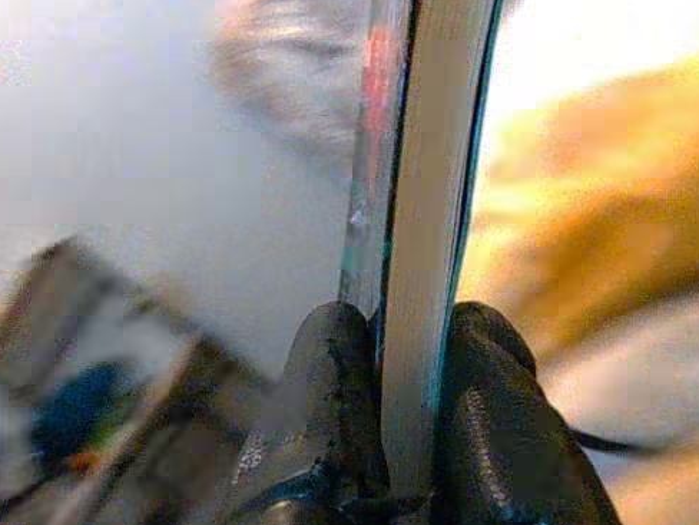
**Question:** Looking at this photo, what's the depth of the spot at [463, 415]? (in cm) Write numbers in words.
**Answer:** Seven centimetres.

**Question:** Out of the spot at [335, 343] and the spot at [662, 465], which one is the farther away?
**Answer:** The spot at [662, 465].

**Question:** How far off is the spot at [348, 365] from whoever took this picture? (in cm) Write numbers in words.
**Answer:** Eight centimetres.

**Question:** Let me know the depth of the spot at [461, 488]. (in cm) Write numbers in words.
**Answer:** Six centimetres.

**Question:** Give me the depth of the spot at [460, 383]. (in cm) Write numbers in words.
**Answer:** Seven centimetres.

